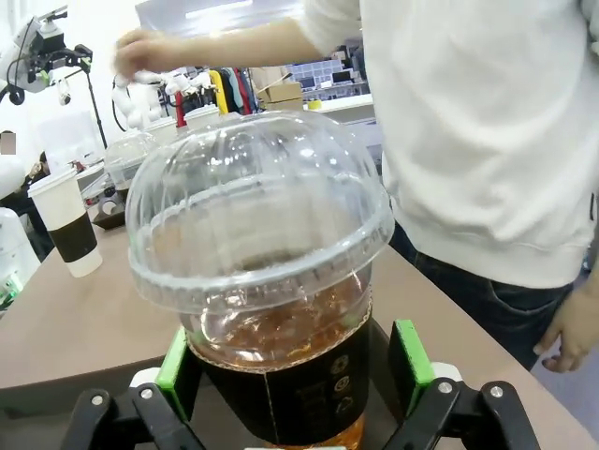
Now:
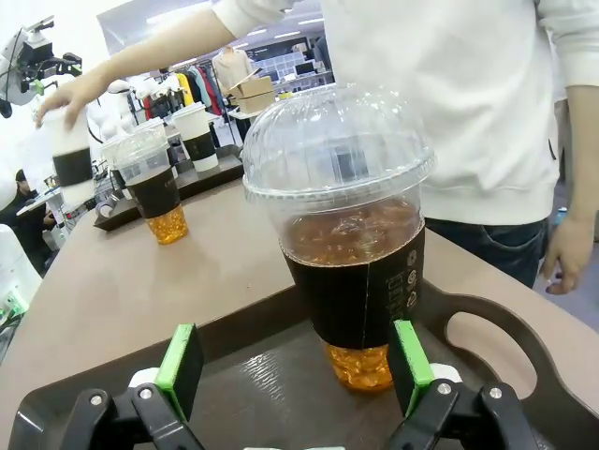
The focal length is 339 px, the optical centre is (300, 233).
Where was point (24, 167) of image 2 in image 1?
[46, 149]
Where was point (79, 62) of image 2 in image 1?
[89, 55]
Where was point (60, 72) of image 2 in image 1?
[70, 64]
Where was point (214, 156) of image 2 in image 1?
hidden
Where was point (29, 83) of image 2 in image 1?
[36, 74]
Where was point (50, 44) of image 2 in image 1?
[61, 35]
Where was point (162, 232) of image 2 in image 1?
hidden
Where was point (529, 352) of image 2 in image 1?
out of view
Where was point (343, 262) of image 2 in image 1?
[235, 366]
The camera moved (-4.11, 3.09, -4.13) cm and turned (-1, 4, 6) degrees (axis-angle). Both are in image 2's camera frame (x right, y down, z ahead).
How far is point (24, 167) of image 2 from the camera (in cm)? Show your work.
Match in image 1: (46, 149)
Lens distortion: too large to triangulate
Estimated depth ≈ 173.9 cm
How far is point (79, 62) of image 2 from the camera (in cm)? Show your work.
Match in image 1: (89, 55)
Lens distortion: too large to triangulate
Estimated depth ≈ 52.6 cm
